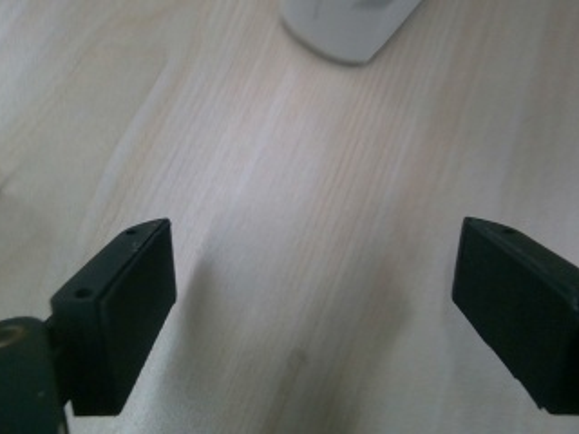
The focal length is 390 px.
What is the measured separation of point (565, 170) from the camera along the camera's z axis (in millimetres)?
132

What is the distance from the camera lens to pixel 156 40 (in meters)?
0.14

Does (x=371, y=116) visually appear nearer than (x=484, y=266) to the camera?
No

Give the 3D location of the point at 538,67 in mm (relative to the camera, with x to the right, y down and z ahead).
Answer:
(89, -54, 143)

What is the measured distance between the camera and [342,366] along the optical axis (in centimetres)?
11.3

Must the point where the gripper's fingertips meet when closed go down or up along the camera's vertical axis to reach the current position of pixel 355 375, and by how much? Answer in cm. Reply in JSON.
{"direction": "down", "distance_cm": 3.8}

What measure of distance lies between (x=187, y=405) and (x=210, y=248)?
0.04 meters

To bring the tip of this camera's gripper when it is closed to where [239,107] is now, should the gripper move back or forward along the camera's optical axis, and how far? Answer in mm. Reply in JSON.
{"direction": "forward", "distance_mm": 21}

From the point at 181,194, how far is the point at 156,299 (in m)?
0.05

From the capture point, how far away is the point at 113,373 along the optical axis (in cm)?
6.5

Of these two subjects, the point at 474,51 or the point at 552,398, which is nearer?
the point at 552,398

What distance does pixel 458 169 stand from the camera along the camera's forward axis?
13.1cm

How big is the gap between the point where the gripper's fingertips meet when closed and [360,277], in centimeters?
2.0

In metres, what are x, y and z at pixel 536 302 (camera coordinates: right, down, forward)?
(0.044, 0.015, 0.071)

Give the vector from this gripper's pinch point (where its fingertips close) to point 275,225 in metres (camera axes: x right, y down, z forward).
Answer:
(-0.010, -0.005, 0.010)

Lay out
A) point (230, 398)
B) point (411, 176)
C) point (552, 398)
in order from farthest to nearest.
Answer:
point (411, 176)
point (230, 398)
point (552, 398)

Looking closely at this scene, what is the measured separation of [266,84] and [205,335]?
0.09 m

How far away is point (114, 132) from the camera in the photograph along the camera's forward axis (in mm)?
130

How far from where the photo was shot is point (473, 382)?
11.3 cm

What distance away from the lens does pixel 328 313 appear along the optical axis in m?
0.12

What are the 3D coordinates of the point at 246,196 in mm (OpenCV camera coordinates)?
(-14, -7, 126)

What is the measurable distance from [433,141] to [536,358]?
0.08 metres

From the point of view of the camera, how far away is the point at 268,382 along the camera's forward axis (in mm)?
111

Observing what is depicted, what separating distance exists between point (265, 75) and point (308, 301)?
79 millimetres

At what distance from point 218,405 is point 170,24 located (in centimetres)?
13.1

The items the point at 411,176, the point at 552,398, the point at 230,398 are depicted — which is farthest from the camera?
the point at 411,176

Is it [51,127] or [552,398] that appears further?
[51,127]
